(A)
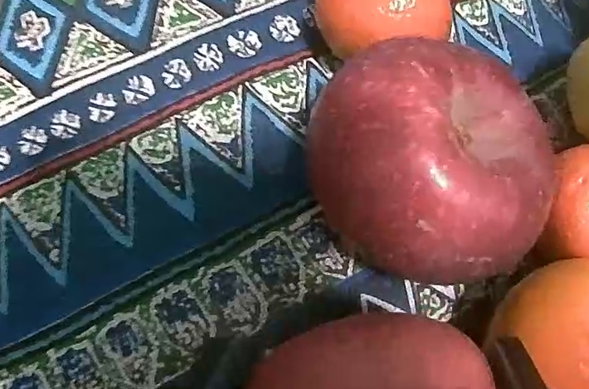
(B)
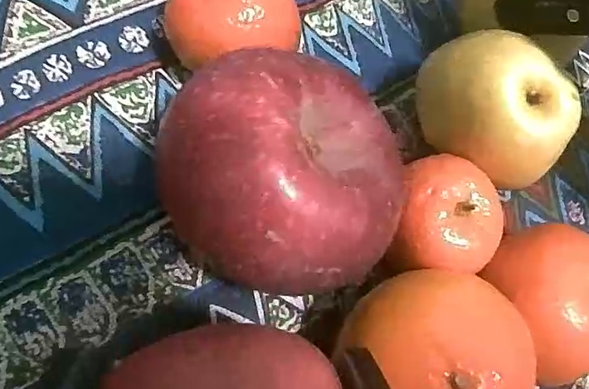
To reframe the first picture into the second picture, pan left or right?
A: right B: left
A

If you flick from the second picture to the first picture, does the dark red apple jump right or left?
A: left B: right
B

